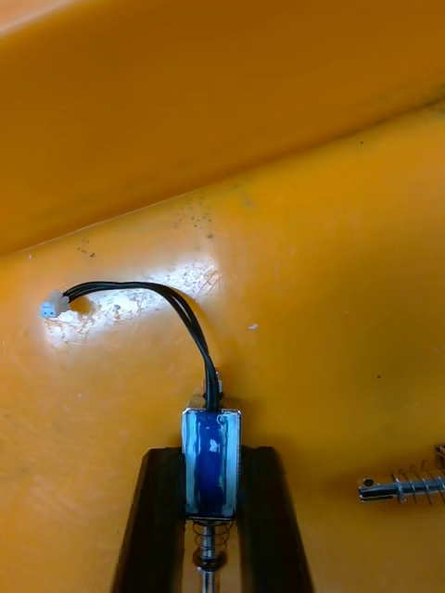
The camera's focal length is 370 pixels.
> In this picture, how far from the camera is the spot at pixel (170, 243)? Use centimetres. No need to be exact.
around 11 centimetres
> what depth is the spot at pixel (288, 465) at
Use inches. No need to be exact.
around 4 inches
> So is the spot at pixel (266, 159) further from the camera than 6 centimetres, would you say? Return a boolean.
true
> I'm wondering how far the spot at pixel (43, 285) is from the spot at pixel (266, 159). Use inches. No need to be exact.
around 3 inches
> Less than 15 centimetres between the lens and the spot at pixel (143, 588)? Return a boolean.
true
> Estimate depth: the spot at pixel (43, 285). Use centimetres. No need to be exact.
around 12 centimetres
